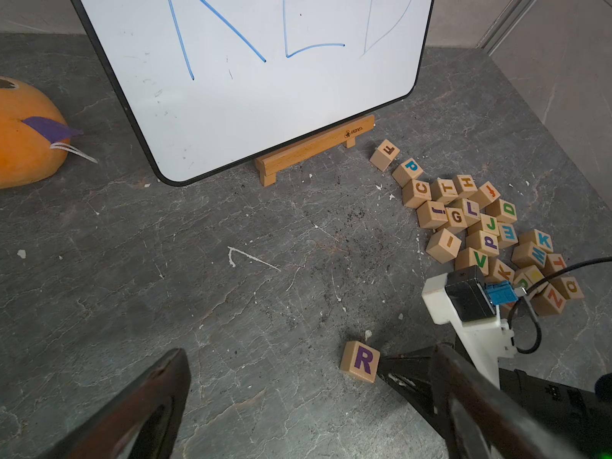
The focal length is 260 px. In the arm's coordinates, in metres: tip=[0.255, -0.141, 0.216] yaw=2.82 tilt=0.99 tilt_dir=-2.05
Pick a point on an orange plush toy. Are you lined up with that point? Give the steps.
Orange plush toy: at (7, 134)
Spot straight below the gripper: (264, 369)
Gap right in the picture: about -0.249 m
Gap up in the picture: about 0.172 m
Picture right, in the arm's axes = (cos(yaw), sin(yaw)) = (cos(2.82), sin(2.82)) = (-0.949, 0.316)
Picture up, in the arm's axes = (-sin(yaw), cos(yaw)) = (-0.316, -0.949)
Move = gap right * picture right + gap up * picture up = -0.249 * (-0.949, 0.316) + 0.172 * (-0.316, -0.949) = (0.182, -0.242) m
New position = tip + move = (0.255, -0.141) + (0.182, -0.242) = (0.437, -0.383) m
Length of the move = sqrt(0.182^2 + (-0.242)^2) = 0.303 m
Lined up (within 0.02 m)? 0.303 >= 0.02, so no
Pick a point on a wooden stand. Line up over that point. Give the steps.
Wooden stand: at (275, 161)
Spot straight below the gripper: (264, 369)
Gap right in the picture: about -0.009 m, after correcting for the viewing angle (in raw pixels, the point is right of the landing spot)
Gap up in the picture: about 0.207 m
Picture right, in the arm's axes = (cos(yaw), sin(yaw)) = (cos(2.82), sin(2.82)) = (-0.949, 0.316)
Picture up, in the arm's axes = (-sin(yaw), cos(yaw)) = (-0.316, -0.949)
Move = gap right * picture right + gap up * picture up = -0.009 * (-0.949, 0.316) + 0.207 * (-0.316, -0.949) = (-0.057, -0.199) m
New position = tip + move = (0.255, -0.141) + (-0.057, -0.199) = (0.198, -0.340) m
Length of the move = sqrt((-0.057)^2 + (-0.199)^2) = 0.207 m
Already lined up (within 0.02 m)? 0.207 >= 0.02, so no
